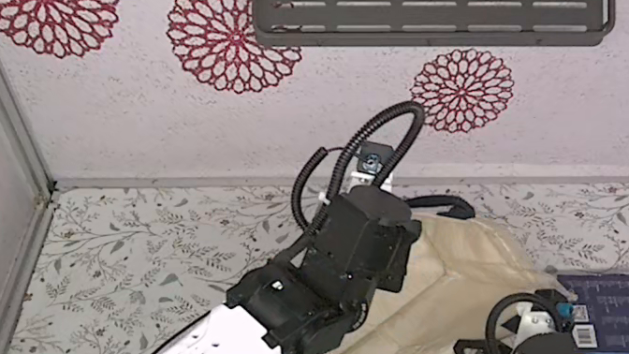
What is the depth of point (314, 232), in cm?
69.7
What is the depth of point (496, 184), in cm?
124.5
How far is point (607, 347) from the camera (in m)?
0.952
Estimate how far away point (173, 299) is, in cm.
108.1
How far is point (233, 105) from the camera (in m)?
1.152
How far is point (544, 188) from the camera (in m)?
1.240
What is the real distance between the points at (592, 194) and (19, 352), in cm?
96.8
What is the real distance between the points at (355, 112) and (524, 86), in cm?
28.2
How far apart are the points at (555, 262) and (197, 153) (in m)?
0.635
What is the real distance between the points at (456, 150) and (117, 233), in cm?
60.5
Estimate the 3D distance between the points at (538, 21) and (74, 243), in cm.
80.1
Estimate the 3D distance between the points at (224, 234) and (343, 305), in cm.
63.2
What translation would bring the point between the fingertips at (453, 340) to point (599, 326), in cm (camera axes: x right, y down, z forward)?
22.1, -0.5, 11.2
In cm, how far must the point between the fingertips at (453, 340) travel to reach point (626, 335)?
27.2
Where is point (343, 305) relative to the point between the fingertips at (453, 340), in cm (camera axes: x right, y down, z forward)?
-13.5, -6.5, -28.3
